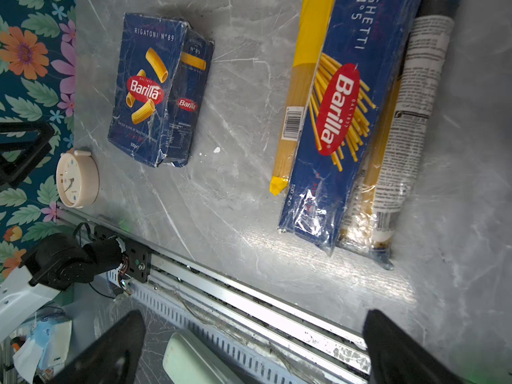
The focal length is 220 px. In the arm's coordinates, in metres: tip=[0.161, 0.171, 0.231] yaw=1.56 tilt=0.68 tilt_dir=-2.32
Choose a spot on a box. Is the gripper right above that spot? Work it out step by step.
Box: pixel (165, 53)
Where the gripper would land: (330, 240)
Offset right in the image ≈ -0.236 m
Offset up in the image ≈ 0.238 m
Image right, in the arm's axes = (cos(yaw), sin(yaw)) = (cos(1.56), sin(1.56)) = (0.011, 1.000)
Image up, in the arm's axes = (-sin(yaw), cos(yaw)) = (-1.000, 0.011)
Move = offset right * image right + offset up * image up = -0.236 * (0.011, 1.000) + 0.238 * (-1.000, 0.011) = (-0.241, -0.233) m
New position = tip + move = (0.161, 0.171) + (-0.241, -0.233) = (-0.080, -0.062) m
Distance to move = sqrt((-0.241)^2 + (-0.233)^2) = 0.335 m
Lined up (within 0.02 m)? 0.335 >= 0.02, so no
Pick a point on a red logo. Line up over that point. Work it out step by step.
Red logo: pixel (339, 103)
Where the gripper would land: (330, 240)
Offset right in the image ≈ 0.009 m
Offset up in the image ≈ 0.129 m
Image right, in the arm's axes = (cos(yaw), sin(yaw)) = (cos(1.56), sin(1.56)) = (0.011, 1.000)
Image up, in the arm's axes = (-sin(yaw), cos(yaw)) = (-1.000, 0.011)
Move = offset right * image right + offset up * image up = 0.009 * (0.011, 1.000) + 0.129 * (-1.000, 0.011) = (-0.129, 0.010) m
New position = tip + move = (0.161, 0.171) + (-0.129, 0.010) = (0.032, 0.181) m
Distance to move = sqrt((-0.129)^2 + 0.010^2) = 0.129 m
Lined up before the move (within 0.02 m)? 0.129 >= 0.02, so no
